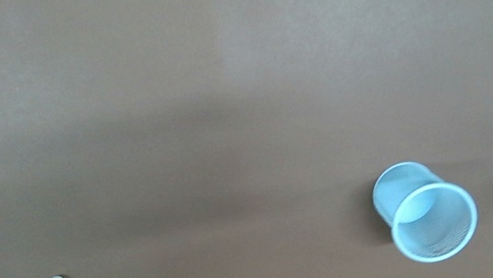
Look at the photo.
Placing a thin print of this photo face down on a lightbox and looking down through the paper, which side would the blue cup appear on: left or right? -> Left
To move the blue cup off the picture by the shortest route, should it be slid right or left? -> Right
